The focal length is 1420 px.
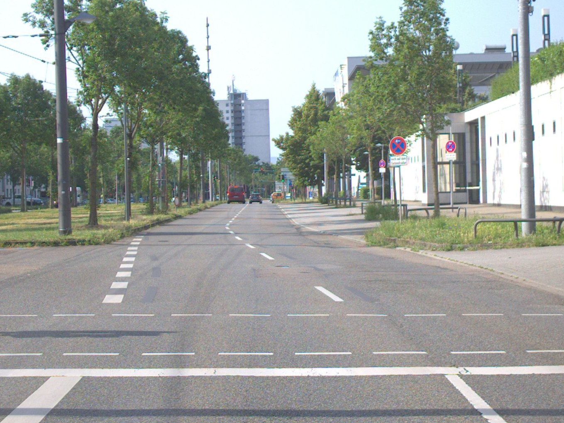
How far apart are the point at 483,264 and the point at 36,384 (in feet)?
62.2

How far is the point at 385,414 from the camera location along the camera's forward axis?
9736mm

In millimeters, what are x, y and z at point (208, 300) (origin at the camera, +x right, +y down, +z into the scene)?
(-1017, 1235, 19673)

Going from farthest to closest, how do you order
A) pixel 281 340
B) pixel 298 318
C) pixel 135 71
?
pixel 135 71 > pixel 298 318 > pixel 281 340

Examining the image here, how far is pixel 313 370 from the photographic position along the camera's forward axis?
12.1m

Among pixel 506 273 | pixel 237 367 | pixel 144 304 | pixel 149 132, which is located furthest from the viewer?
pixel 149 132

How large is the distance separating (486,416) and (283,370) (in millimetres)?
2843

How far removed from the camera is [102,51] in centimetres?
5096

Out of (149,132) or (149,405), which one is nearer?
(149,405)

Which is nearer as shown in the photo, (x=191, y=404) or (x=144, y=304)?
(x=191, y=404)

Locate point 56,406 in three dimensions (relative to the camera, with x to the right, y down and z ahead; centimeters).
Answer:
(-159, 137, 998)

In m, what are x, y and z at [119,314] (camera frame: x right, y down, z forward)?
(-2.01, 1.27, 17.51)

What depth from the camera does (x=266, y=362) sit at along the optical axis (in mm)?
12614

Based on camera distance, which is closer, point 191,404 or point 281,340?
point 191,404

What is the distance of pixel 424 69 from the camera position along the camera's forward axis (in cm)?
4760

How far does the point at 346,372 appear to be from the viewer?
11.9 m

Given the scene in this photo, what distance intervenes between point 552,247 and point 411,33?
60.0ft

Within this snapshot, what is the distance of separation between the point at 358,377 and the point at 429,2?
39084 millimetres

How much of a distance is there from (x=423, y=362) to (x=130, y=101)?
40105 mm

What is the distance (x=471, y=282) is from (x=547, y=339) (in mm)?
9487

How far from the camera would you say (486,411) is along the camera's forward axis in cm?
977

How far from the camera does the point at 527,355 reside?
13.1m

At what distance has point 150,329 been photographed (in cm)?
1557
